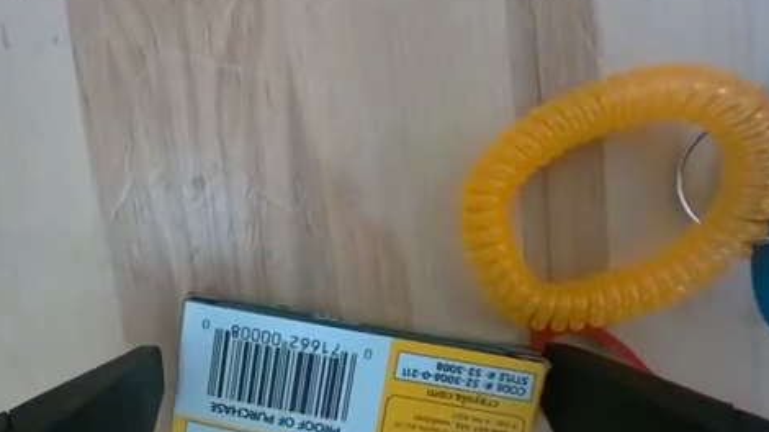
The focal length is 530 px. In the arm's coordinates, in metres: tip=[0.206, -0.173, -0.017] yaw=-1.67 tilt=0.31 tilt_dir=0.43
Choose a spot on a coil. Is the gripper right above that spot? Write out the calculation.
Coil: pixel (696, 95)
Where the gripper would land: (358, 367)
Gap right in the picture ~ 0.054 m
Gap up in the picture ~ 0.050 m
Picture right, in the arm's axes = (cos(yaw), sin(yaw)) = (cos(-1.67), sin(-1.67)) = (-0.099, -0.995)
Picture up, in the arm's axes = (-sin(yaw), cos(yaw)) = (0.995, -0.099)
Move = gap right * picture right + gap up * picture up = 0.054 * (-0.099, -0.995) + 0.050 * (0.995, -0.099) = (0.044, -0.059) m
Goal = tip + move = (0.206, -0.173) + (0.044, -0.059) = (0.250, -0.232) m
Length of the move = sqrt(0.044**2 + (-0.059)**2) = 0.074 m
Lined up (within 0.02 m)? 0.074 >= 0.02, so no
